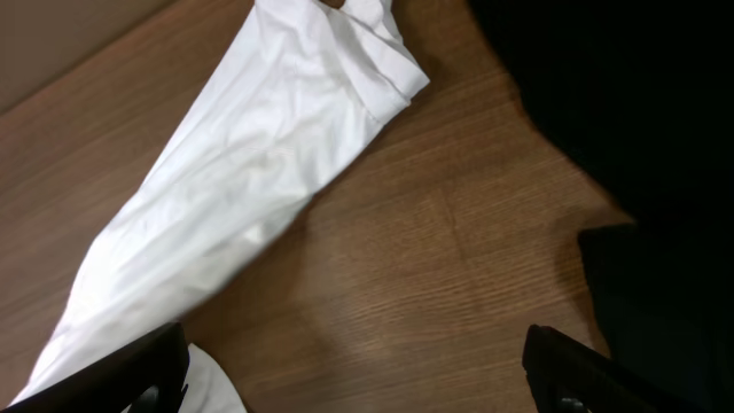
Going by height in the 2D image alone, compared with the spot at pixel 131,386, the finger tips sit higher.
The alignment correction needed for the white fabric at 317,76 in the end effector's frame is 4cm left and 4cm up.
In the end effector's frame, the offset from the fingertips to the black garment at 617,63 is 17cm right, 6cm up and 20cm forward.
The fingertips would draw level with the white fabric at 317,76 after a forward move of 25cm.
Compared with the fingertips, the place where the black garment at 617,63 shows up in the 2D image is higher.
